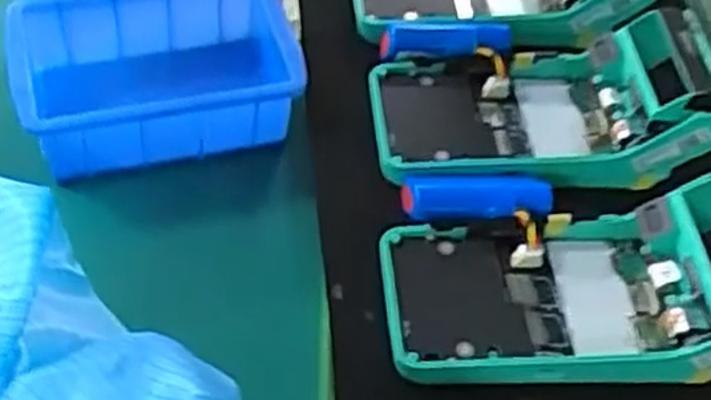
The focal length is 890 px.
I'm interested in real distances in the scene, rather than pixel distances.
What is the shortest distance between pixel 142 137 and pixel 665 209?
0.25 metres

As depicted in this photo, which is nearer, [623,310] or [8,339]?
[8,339]

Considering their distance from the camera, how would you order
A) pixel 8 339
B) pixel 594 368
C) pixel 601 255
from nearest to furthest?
pixel 8 339, pixel 594 368, pixel 601 255

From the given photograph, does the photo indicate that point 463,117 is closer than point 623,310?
No

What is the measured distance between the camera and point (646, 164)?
17.66 inches

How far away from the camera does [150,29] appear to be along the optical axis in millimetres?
488

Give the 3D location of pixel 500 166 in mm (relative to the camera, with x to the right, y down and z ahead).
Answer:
(71, -16, 442)

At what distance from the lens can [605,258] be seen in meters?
0.43

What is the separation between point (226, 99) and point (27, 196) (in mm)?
167

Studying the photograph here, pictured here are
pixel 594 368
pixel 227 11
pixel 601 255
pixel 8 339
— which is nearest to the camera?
pixel 8 339

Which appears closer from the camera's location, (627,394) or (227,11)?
(627,394)

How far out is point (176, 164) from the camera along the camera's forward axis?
1.518 ft

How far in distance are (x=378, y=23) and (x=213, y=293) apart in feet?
0.55

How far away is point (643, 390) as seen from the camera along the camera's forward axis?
1.325 feet

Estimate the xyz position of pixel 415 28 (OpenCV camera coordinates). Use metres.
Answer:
(0.032, -0.091, 0.476)

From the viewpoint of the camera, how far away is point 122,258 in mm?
435

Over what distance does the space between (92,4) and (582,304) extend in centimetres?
28.8

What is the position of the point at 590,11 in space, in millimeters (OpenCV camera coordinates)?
(130, -104, 497)

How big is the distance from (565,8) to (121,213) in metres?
0.27

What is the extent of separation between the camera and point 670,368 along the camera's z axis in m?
0.39

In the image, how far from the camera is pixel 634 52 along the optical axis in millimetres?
466

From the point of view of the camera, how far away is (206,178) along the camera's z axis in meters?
0.47

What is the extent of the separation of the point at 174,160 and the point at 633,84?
23.7 centimetres
